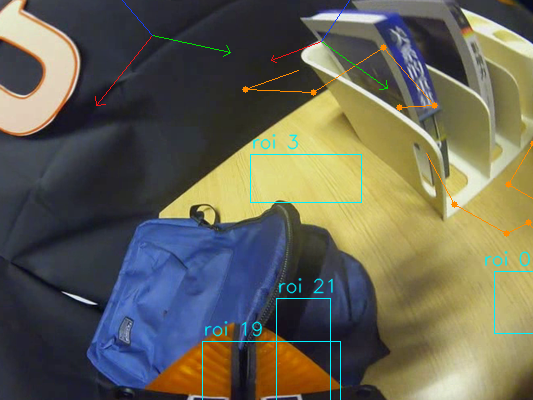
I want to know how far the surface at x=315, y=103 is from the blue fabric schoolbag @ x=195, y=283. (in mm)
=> 489
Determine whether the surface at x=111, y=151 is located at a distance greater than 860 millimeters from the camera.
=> no
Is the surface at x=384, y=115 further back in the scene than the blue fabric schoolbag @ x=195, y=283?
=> no
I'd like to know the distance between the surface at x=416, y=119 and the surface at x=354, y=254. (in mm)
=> 199
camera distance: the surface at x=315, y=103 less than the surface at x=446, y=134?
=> no
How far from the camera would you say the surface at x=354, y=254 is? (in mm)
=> 313
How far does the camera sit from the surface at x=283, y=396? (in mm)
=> 62
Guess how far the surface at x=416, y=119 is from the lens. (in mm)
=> 209
